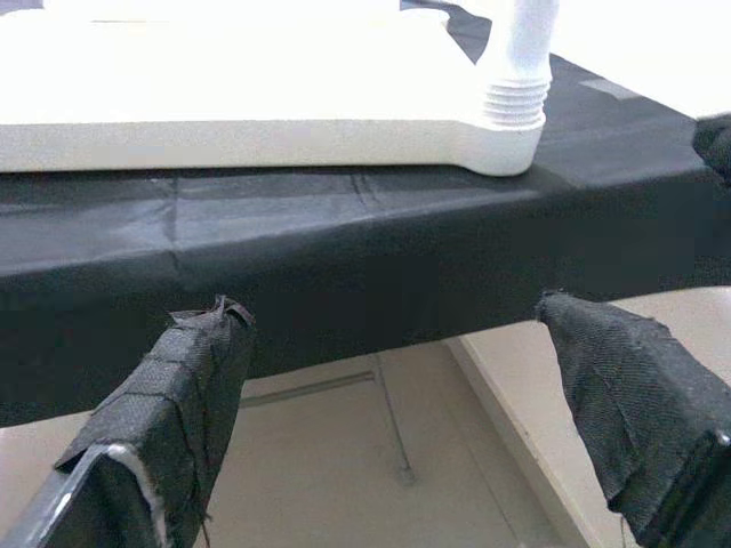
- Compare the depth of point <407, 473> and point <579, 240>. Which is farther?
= point <407, 473>
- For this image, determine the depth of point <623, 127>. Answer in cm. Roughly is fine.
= 36
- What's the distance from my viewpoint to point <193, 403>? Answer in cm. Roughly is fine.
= 7
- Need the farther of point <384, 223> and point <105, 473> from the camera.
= point <384, 223>
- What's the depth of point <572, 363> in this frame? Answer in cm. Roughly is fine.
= 9
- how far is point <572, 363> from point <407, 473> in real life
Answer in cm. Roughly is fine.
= 84
